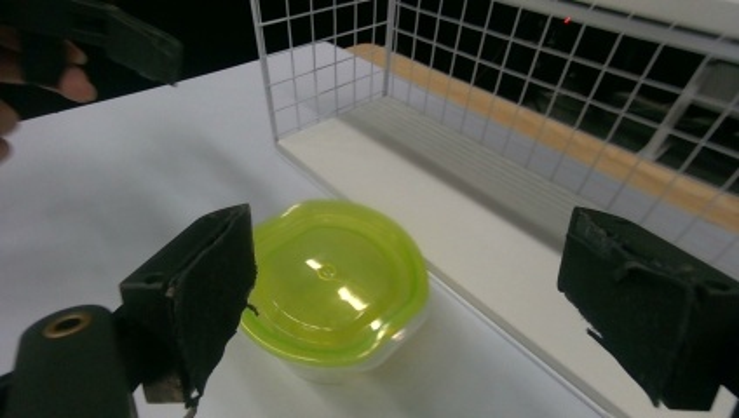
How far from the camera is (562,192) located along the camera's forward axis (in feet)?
1.088

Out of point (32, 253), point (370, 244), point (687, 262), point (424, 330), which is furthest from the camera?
point (32, 253)

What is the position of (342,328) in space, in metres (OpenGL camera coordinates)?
(-0.013, -0.057, -0.181)

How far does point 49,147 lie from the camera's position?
0.376 m

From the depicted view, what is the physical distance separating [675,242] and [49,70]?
432 millimetres

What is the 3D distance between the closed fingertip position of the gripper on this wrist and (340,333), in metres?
0.088

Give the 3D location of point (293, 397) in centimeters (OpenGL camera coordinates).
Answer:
(-4.2, -10.7, -21.3)

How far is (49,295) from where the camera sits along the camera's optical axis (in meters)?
0.255

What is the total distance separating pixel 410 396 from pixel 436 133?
0.262 metres

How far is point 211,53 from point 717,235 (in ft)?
2.355

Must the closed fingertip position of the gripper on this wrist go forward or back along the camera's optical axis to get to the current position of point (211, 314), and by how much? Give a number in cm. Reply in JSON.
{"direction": "back", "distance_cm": 4.1}

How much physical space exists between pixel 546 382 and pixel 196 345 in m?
0.224

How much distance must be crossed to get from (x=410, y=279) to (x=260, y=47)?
233mm

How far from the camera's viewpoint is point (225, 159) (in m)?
0.374

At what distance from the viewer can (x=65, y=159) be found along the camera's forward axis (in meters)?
0.363

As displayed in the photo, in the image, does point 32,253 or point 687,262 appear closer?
point 687,262

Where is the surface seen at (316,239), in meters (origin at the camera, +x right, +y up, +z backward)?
(-0.031, -0.018, -0.223)

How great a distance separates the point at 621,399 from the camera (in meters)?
0.205

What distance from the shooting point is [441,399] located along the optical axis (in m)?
0.216

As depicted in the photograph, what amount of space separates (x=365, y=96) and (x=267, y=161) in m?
0.164

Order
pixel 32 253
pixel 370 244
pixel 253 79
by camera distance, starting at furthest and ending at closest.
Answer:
pixel 253 79, pixel 32 253, pixel 370 244

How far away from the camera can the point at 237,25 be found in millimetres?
653

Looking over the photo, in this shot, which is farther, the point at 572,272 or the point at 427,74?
the point at 427,74

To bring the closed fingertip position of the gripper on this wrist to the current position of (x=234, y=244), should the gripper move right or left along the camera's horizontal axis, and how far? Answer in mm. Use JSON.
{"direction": "left", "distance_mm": 37}

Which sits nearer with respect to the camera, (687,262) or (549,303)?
(687,262)

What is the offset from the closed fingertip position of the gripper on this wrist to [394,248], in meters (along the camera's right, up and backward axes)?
(0.006, -0.016, -0.106)

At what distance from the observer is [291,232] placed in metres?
0.224
